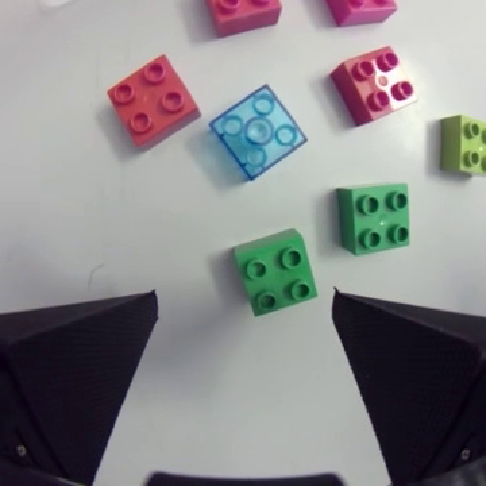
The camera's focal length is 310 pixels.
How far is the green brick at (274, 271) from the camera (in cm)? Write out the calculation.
Physical span ≈ 3.0 cm
Edge pixels: (243, 282), (308, 261)
Span in the image = √((308 − 243)² + (282 − 261)²) = 68 px
Distance = focal length × physical span ÷ span in the image = 310 × 3.0 ÷ 68 = 13.7 cm
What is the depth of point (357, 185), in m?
0.15
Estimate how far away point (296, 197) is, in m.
0.15
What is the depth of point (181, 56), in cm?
13.7
